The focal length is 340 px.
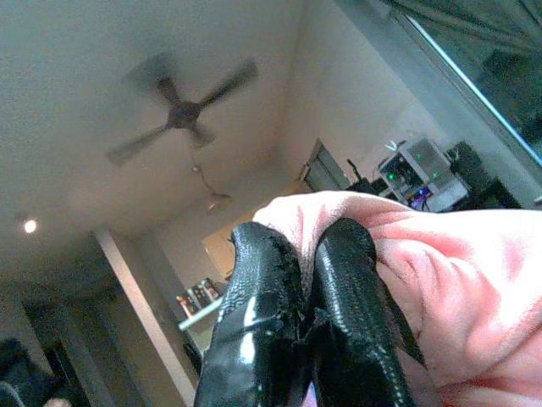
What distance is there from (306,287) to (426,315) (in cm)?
3.1

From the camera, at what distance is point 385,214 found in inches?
4.05

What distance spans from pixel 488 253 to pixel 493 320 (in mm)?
22

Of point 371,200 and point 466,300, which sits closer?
point 466,300

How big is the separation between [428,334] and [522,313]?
0.87 inches

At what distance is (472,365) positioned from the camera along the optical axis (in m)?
0.074

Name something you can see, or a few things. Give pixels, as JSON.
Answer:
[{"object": "ceiling fan", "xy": [182, 111]}]

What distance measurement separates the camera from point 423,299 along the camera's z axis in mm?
82

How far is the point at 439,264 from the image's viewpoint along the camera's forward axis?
87mm

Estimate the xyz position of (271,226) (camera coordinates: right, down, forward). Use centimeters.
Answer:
(0.0, 0.6, 8.4)

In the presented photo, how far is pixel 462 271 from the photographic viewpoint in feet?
0.281

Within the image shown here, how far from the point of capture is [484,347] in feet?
0.246

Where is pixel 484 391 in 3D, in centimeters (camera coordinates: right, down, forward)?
(4.6, 4.1, 7.5)

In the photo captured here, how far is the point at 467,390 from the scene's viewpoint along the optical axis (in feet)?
0.246

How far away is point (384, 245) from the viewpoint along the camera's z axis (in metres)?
0.095

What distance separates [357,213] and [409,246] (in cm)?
1.7
